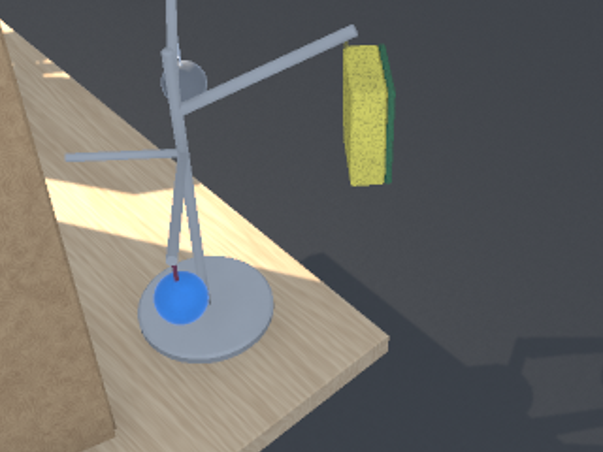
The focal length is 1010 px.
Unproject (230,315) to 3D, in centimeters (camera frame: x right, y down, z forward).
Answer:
(-7.2, 9.2, 106.0)

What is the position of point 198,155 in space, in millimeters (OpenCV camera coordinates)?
(-247, -173, 2499)

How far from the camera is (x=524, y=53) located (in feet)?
9.048

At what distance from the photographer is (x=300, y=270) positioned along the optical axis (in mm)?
1119

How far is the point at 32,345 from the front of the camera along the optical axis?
2.789 ft

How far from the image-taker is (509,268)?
220.6 centimetres

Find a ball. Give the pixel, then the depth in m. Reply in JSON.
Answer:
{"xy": [181, 298], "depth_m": 0.794}

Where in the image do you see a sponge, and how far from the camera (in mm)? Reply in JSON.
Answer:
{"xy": [368, 113], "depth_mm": 821}

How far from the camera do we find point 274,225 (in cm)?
232.4

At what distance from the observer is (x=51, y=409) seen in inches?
35.94

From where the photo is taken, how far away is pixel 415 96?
263.6 centimetres

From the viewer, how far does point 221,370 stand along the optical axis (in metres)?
1.030
